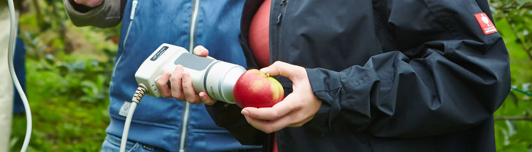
> Range to the red apple at pixel (x=257, y=89)?
106.6 cm
> Determine whether the white handheld device at pixel (x=197, y=69) is narrower than 3 cm. True or false?
false
> Could you tell me the width of the red apple at pixel (x=257, y=89)?
7.7 cm
